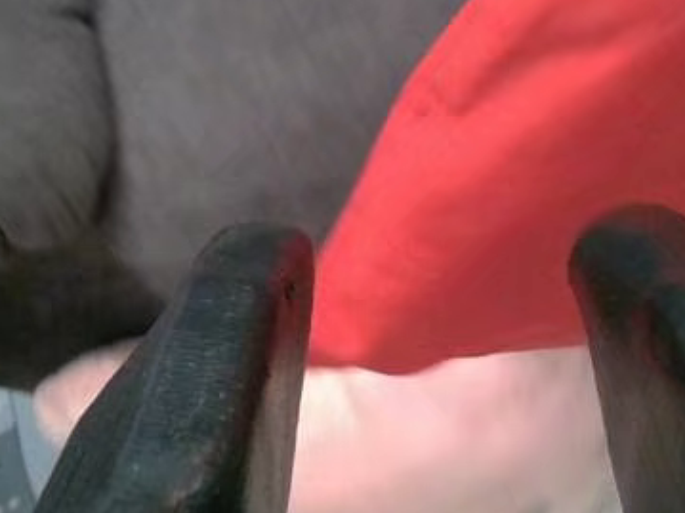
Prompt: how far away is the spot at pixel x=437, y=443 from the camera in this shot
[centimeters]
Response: roughly 45.8 cm

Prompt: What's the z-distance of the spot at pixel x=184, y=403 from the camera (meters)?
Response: roughly 0.063 m

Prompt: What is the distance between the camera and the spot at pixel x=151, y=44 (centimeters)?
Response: roughly 42.1 cm

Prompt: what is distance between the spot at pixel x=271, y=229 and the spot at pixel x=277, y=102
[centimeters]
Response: roughly 31.0 cm

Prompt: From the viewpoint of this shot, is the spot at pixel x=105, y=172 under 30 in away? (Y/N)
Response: Y

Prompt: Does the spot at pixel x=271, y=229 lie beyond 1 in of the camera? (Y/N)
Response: Y

